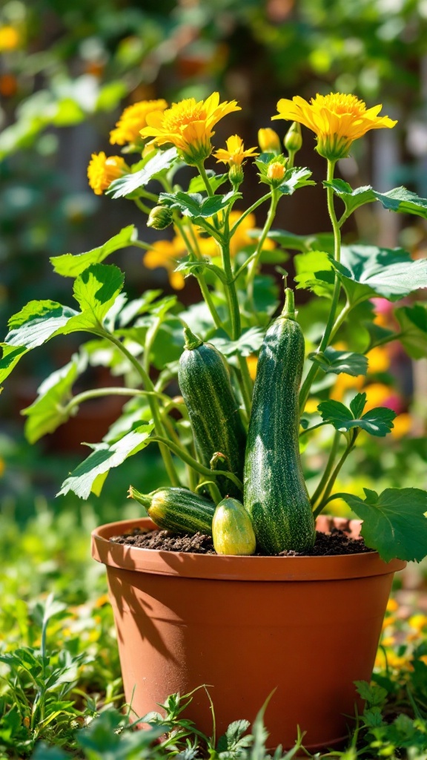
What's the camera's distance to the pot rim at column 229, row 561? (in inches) 41.3 in
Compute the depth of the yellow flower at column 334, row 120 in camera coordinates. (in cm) 107.6 cm
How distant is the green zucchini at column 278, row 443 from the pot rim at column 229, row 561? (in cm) 12.8 cm
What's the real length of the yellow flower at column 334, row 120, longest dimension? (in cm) 10.7 cm
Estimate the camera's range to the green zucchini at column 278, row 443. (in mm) 1115 mm
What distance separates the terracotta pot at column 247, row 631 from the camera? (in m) 1.067 m
